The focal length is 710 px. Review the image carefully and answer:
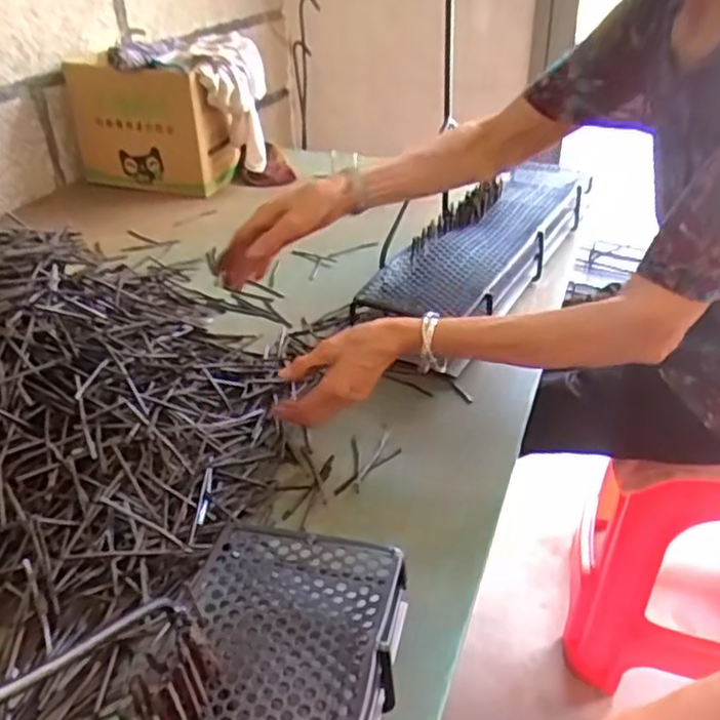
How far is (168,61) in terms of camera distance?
4.539 ft

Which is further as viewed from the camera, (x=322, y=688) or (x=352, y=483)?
(x=352, y=483)

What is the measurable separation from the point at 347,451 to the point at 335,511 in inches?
3.80

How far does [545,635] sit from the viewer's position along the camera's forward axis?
126.1 cm

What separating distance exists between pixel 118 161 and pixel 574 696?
1351 mm

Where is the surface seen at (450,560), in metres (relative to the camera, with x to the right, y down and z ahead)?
(0.082, 0.182, 0.647)

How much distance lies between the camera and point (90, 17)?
1.584m

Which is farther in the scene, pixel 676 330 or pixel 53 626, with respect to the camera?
pixel 676 330

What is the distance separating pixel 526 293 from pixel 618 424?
11.21 inches

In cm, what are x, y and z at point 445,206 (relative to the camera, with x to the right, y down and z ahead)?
(12.6, -22.6, 105.1)

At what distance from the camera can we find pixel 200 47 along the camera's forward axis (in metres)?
1.376

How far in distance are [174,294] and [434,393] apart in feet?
1.528

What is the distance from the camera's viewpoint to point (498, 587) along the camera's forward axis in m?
1.369

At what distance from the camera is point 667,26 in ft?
2.554

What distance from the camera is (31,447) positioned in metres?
0.661

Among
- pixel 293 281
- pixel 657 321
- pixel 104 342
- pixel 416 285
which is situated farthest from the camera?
pixel 293 281

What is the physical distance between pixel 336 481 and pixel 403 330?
0.546 ft

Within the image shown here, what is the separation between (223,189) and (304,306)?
0.589 meters

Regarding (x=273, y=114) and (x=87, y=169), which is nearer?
(x=87, y=169)

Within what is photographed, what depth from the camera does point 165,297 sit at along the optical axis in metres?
1.079

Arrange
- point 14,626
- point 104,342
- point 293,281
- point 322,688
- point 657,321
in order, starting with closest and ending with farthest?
1. point 322,688
2. point 14,626
3. point 657,321
4. point 104,342
5. point 293,281

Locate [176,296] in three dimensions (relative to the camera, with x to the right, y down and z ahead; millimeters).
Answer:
(-280, -97, 1091)

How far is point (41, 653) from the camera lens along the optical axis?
22.08 inches
